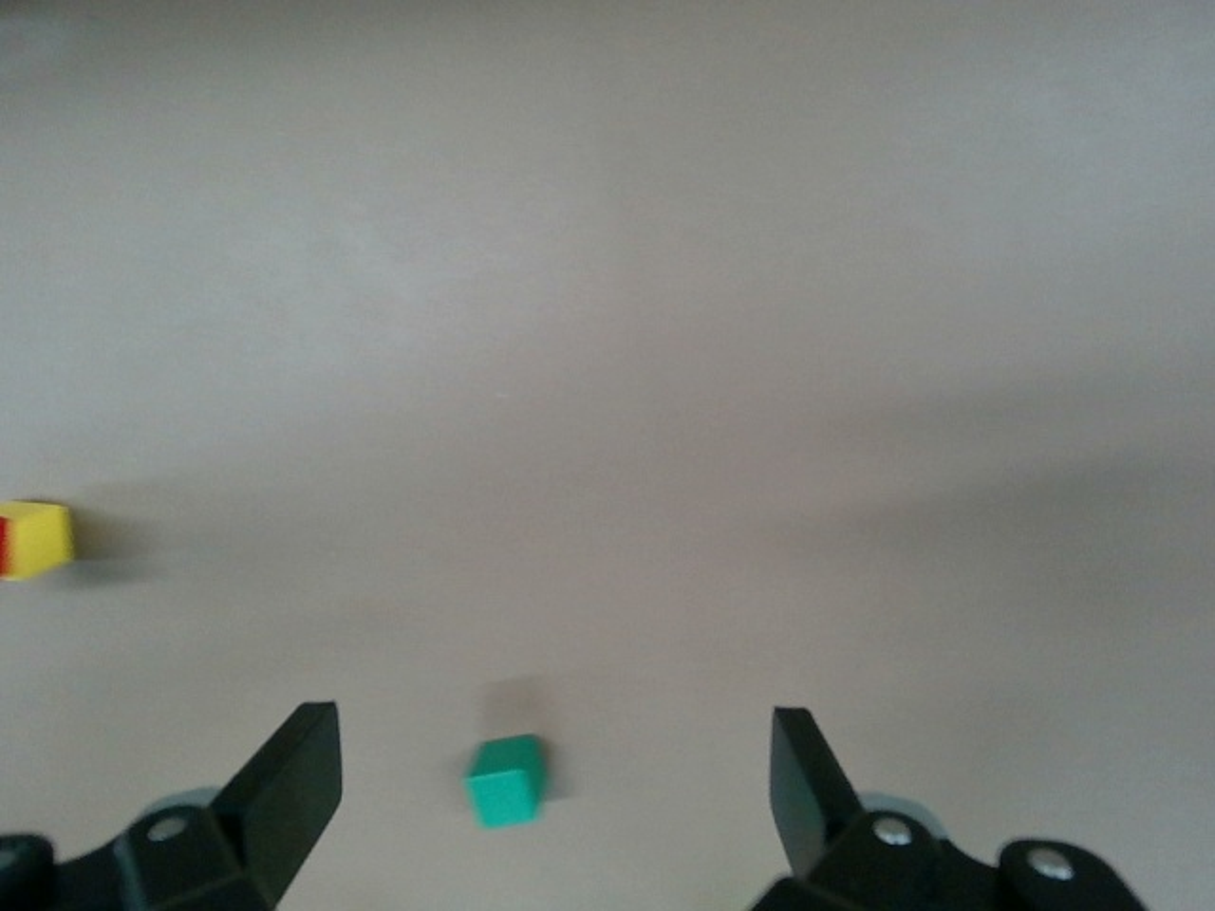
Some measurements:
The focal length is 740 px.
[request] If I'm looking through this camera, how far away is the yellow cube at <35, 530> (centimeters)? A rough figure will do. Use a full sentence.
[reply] Relative to the camera, the yellow cube at <35, 530> sits at a depth of 58 centimeters.
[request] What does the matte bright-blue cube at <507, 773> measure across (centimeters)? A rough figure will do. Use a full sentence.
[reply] A grasp on the matte bright-blue cube at <507, 773> requires a jaw opening of about 6 centimeters.
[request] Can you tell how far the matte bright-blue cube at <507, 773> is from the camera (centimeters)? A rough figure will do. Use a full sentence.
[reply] The camera sees the matte bright-blue cube at <507, 773> at a depth of 58 centimeters.
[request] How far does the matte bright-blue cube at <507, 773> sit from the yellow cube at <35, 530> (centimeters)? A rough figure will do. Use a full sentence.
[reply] The actual distance between the yellow cube at <35, 530> and the matte bright-blue cube at <507, 773> is close to 42 centimeters.
